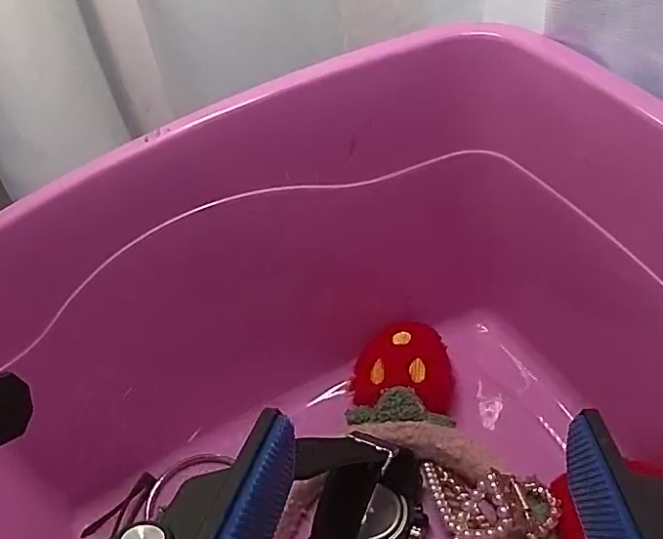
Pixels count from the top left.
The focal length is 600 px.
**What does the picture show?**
A gripper with blue ridged pads reaches into a pink plastic tub holding a plush red strawberry, strings of beads, a black strap and other small items.

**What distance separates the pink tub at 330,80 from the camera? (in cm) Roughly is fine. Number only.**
26

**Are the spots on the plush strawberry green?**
No, the spots on the plush strawberry are yellow-orange.

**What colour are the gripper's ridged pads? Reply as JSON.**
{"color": "blue"}

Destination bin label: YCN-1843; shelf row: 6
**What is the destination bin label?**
YCN-1843

